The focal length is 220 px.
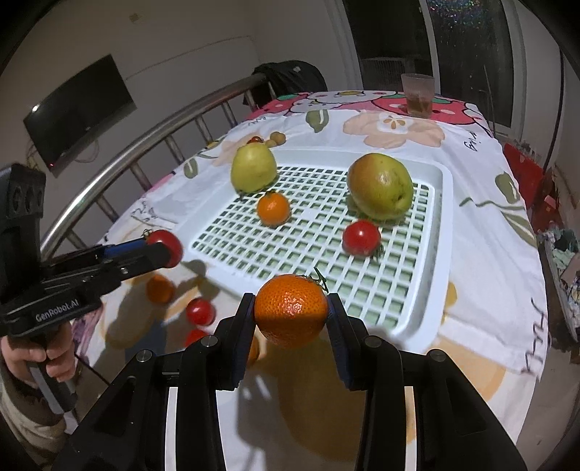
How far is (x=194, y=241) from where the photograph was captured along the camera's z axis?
0.287 m

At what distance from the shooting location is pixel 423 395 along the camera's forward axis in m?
0.052

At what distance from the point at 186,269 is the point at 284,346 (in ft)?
0.687

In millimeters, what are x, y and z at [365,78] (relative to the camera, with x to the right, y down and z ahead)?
(731, -1547, 1595)

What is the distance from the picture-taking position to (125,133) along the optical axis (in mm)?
1130

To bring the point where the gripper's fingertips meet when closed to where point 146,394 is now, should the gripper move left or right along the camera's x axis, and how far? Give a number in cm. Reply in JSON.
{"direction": "left", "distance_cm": 4.3}

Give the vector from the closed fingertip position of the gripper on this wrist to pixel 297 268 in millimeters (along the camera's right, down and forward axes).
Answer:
(8, -11, 82)

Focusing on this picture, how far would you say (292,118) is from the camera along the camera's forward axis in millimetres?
513

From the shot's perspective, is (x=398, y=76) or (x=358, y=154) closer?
(x=358, y=154)

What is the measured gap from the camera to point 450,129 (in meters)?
0.319

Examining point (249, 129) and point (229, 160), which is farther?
point (249, 129)

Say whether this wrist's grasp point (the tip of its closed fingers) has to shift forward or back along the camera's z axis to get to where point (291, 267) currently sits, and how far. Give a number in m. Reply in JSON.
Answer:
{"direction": "forward", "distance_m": 0.084}

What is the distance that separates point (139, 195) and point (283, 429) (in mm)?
1720

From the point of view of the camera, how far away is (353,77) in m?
1.566

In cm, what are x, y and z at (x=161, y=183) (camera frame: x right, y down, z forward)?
(-33.8, -15.4, 50.9)

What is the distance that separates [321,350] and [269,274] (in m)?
0.087

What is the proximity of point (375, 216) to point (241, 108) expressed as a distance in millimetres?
2044

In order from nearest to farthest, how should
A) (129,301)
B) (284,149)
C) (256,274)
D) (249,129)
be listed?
(256,274)
(129,301)
(284,149)
(249,129)

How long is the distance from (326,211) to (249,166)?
0.120 m

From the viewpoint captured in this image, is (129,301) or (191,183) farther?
(191,183)

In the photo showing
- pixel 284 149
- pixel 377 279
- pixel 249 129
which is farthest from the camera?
pixel 249 129

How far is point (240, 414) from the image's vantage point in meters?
0.140

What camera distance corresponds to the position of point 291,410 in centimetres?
13.6

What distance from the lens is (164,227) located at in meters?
0.353

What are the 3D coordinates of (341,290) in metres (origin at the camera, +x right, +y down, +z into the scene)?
(0.045, 0.041, 0.183)

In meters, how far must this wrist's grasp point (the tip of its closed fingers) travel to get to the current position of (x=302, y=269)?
0.081

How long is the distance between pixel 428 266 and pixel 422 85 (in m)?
0.465
